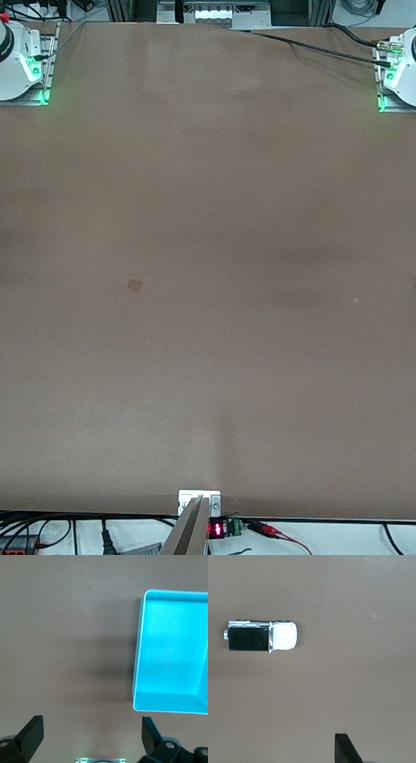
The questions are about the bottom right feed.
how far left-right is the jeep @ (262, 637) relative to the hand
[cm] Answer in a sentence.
For the fingers to line up with the jeep @ (262, 637), the hand should shift 1.9cm to the left.
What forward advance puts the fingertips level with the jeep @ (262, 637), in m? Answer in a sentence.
The forward distance from the fingertips along the approach axis to the jeep @ (262, 637) is 0.269m.
